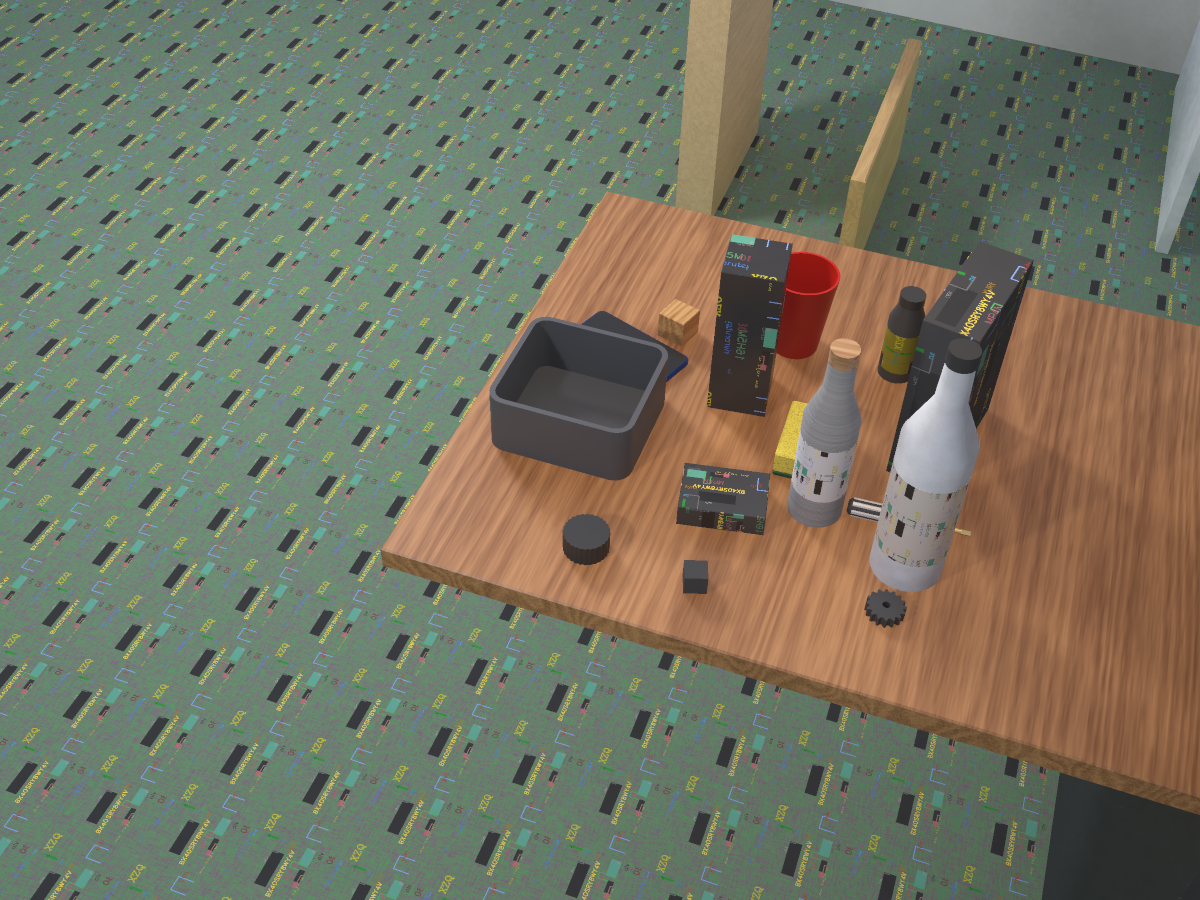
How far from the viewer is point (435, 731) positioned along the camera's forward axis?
236.5cm

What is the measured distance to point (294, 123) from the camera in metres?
3.712

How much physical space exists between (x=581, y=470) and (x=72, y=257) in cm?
219.1

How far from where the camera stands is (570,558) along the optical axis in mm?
1444

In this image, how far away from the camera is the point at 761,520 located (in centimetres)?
146.1

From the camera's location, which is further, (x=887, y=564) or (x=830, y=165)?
(x=830, y=165)

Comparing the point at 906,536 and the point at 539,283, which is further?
the point at 539,283

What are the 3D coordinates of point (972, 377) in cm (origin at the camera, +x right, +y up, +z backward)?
(34.0, 6.6, -125.1)

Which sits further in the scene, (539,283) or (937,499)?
(539,283)

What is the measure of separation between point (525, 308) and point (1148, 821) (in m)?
1.938

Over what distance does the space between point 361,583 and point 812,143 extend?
1854 millimetres

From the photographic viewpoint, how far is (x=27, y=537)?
8.709ft

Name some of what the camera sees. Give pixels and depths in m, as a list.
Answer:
- bin (580, 390): 1.629 m
- cube (678, 322): 1.671 m

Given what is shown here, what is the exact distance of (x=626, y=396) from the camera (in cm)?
162.4

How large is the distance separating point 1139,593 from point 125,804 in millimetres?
1633

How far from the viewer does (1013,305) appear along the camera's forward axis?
146.9 cm

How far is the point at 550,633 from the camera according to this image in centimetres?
251.9

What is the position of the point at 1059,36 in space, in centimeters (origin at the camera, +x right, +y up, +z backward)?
(136.3, 122.6, -406.5)
